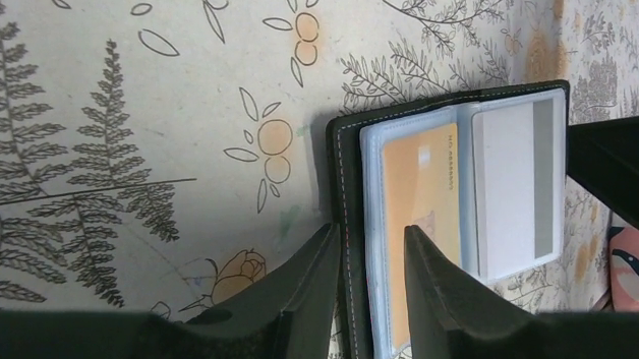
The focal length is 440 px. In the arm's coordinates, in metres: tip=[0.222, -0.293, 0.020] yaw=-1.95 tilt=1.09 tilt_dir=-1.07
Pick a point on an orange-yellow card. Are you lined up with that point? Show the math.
Orange-yellow card: at (419, 157)
Spot straight below the gripper: (356, 229)
Error right in the image ≈ 0.028 m
Error up in the image ≈ 0.024 m
Image right, in the arm's axes = (cos(yaw), sin(yaw)) = (cos(-1.95), sin(-1.95)) = (-0.370, -0.929)
Image up, in the arm's axes = (-sin(yaw), cos(yaw)) = (0.929, -0.370)
Move = error right × image right + error up × image up = 0.028 × (-0.370, -0.929) + 0.024 × (0.929, -0.370) = (0.012, -0.035) m
Goal = tip + move = (0.222, -0.293) + (0.012, -0.035) = (0.234, -0.328) m
Distance to move = √(0.012² + (-0.035)²) = 0.037 m
Lined up (within 0.02 m)? 0.037 ≥ 0.02, so no
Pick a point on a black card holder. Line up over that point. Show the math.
Black card holder: at (345, 126)
Spot straight below the gripper: (356, 229)
Error right in the image ≈ -0.005 m
Error up in the image ≈ 0.036 m
Image right, in the arm's axes = (cos(yaw), sin(yaw)) = (cos(-1.95), sin(-1.95)) = (-0.370, -0.929)
Image up, in the arm's axes = (-sin(yaw), cos(yaw)) = (0.929, -0.370)
Move = error right × image right + error up × image up = -0.005 × (-0.370, -0.929) + 0.036 × (0.929, -0.370) = (0.035, -0.009) m
Goal = tip + move = (0.222, -0.293) + (0.035, -0.009) = (0.257, -0.302) m
Distance to move = √(0.035² + (-0.009)²) = 0.036 m
Lined up before moving (within 0.02 m)? 0.036 ≥ 0.02, so no
